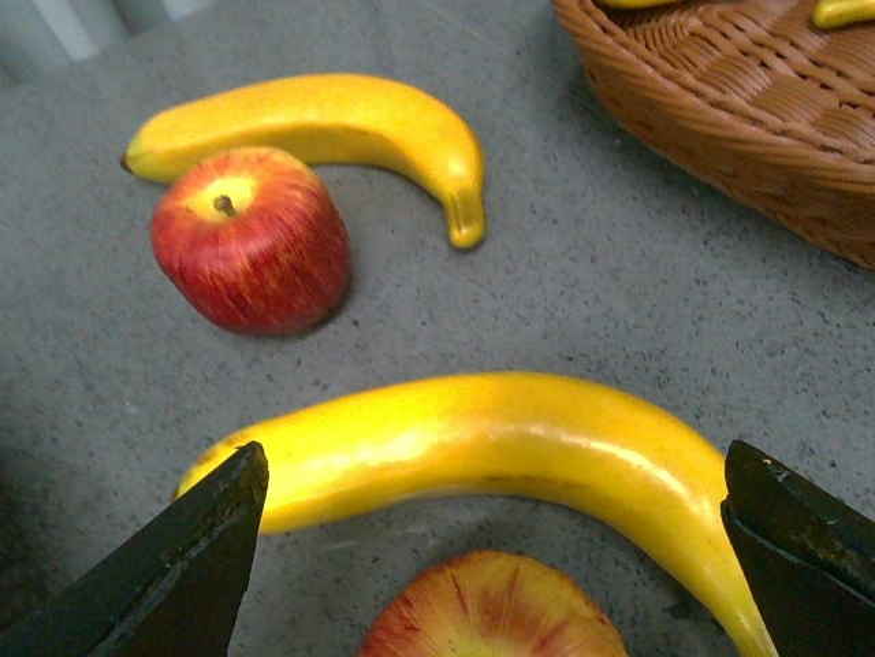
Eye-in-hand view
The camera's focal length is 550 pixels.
**What translation of the gripper, in its own frame, lands the fingertips on the apple, in inches?**
left by 2.8, then up by 0.2, then forward by 3.9

**What translation of the gripper, in its own frame, lands the fingertips on the wicker basket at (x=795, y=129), in inches?**
right by 4.6, then up by 1.5, then forward by 4.8

**What translation of the gripper, in its own frame, lands the fingertips on the small banana at (x=326, y=117), in inches?**
left by 2.5, then up by 1.2, then forward by 8.0

